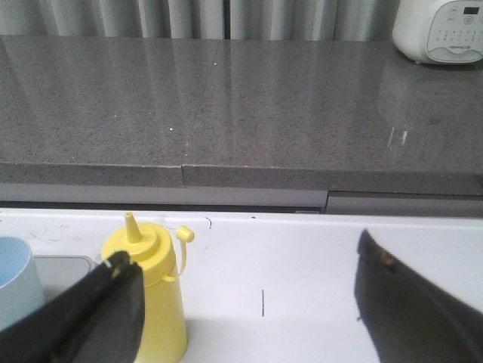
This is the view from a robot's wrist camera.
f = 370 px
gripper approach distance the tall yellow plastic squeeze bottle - 7.1 inches.
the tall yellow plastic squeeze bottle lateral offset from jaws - 3.3 inches to the left.
